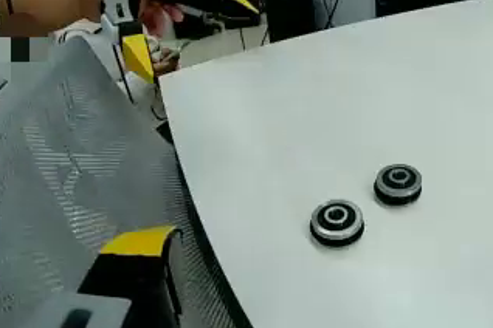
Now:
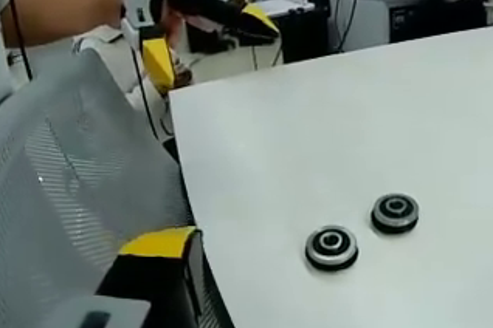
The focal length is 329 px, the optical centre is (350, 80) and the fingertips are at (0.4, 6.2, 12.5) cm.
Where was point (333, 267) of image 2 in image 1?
[340, 242]
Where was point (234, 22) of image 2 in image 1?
[216, 7]
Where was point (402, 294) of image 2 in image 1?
[412, 267]
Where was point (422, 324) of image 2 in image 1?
[435, 297]
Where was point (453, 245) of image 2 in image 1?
[459, 214]
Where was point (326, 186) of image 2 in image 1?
[325, 160]
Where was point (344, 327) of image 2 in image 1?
[356, 304]
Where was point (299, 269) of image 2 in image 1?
[306, 246]
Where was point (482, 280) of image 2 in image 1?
[491, 251]
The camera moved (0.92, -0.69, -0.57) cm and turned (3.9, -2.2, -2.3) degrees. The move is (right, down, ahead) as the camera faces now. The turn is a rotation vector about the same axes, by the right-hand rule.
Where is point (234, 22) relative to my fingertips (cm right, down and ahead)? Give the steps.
Same point in image 1: (216, 7)
Lens distortion: too large to triangulate
Depth by eye ≈ 30.1 cm
Right of the camera ≈ -11.1 cm
Down from the camera ≈ -5.6 cm
From the fingertips = (right, down, depth) - fingertips = (-11.1, -5.6, 30.1) - (0.4, 6.2, 12.5) = (-11.5, -11.8, 17.6) cm
Between the fingers? no
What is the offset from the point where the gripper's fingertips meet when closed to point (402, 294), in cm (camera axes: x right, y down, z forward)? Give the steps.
Same point in image 1: (412, 267)
Lens distortion: too large to triangulate
Depth by eye ≈ 21.3 cm
Right of the camera ≈ 4.0 cm
Down from the camera ≈ 16.6 cm
From the fingertips = (right, down, depth) - fingertips = (4.0, 16.6, 21.3) - (0.4, 6.2, 12.5) = (3.6, 10.4, 8.8) cm
Between the fingers? no
